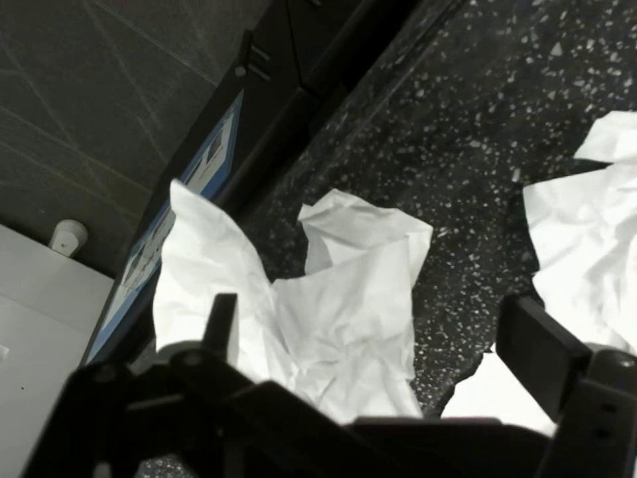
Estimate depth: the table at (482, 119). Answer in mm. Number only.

173

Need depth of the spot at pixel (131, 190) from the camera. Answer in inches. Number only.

44.5

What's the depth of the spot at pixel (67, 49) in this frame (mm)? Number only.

933

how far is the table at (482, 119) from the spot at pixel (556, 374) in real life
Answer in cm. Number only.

8.6

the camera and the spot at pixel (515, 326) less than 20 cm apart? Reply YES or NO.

YES

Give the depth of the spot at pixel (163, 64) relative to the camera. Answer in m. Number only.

0.970

